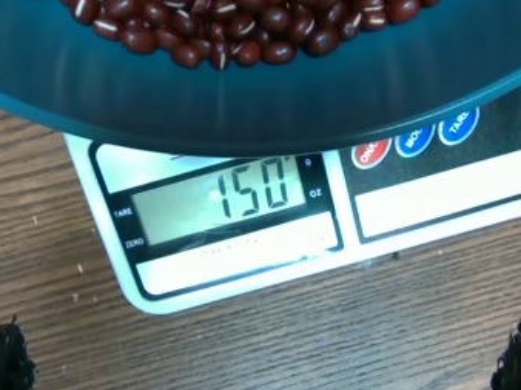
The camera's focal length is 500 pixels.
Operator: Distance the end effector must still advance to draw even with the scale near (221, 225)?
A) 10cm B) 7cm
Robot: B
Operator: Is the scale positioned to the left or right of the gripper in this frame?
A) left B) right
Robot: A
